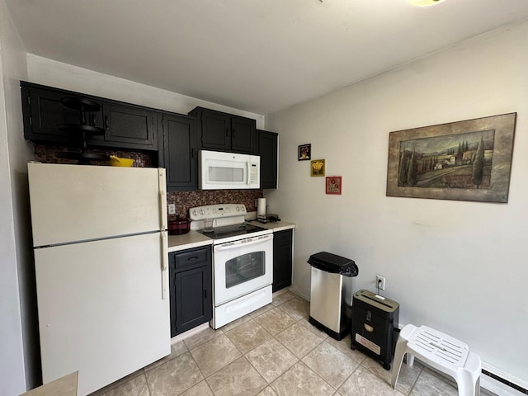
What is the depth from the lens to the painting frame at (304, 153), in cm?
258.6
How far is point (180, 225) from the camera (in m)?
2.21
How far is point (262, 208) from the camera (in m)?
3.02
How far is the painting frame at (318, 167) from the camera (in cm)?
244.1
